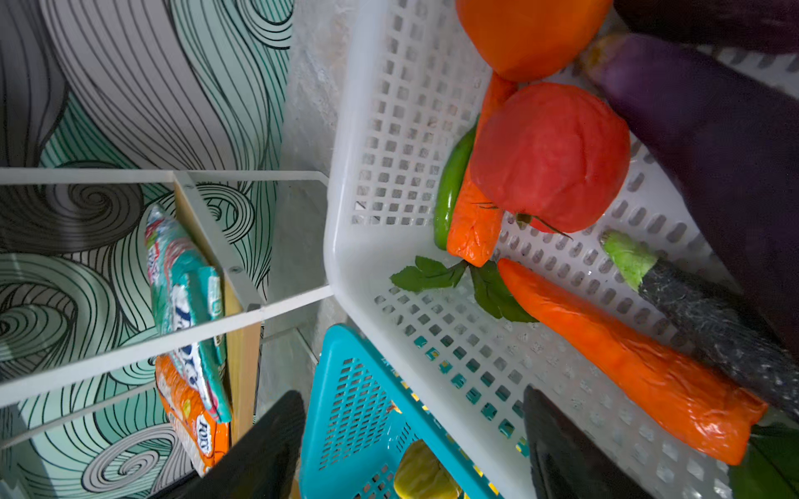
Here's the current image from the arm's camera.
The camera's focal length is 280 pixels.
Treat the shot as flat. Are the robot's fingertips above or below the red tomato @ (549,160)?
The robot's fingertips appear below the red tomato @ (549,160) in the shot.
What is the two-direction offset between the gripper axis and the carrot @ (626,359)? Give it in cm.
You'd move 11.4cm right and 2.8cm down.
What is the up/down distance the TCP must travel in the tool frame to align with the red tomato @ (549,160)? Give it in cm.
Approximately 6.3cm up.
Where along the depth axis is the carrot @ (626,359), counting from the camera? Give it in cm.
14.7cm from the camera.
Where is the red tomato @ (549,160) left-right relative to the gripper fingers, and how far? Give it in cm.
6.2cm right, more or less.
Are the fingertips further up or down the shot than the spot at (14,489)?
In the shot, the fingertips appear further up.
